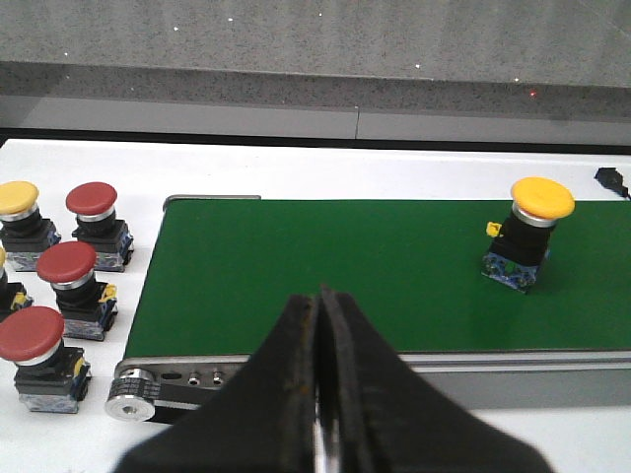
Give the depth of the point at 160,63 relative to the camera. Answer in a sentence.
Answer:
The distance from the camera to the point at 160,63 is 53.3cm.
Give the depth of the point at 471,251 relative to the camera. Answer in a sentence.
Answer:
The distance from the camera to the point at 471,251 is 37.0cm.
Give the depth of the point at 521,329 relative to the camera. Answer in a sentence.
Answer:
The distance from the camera to the point at 521,329 is 31.8cm.
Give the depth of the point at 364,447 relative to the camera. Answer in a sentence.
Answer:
The distance from the camera to the point at 364,447 is 6.4cm.
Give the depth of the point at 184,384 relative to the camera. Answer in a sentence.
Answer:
The distance from the camera to the point at 184,384 is 29.3cm.
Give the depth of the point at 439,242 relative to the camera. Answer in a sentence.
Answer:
The distance from the camera to the point at 439,242 is 37.7cm.
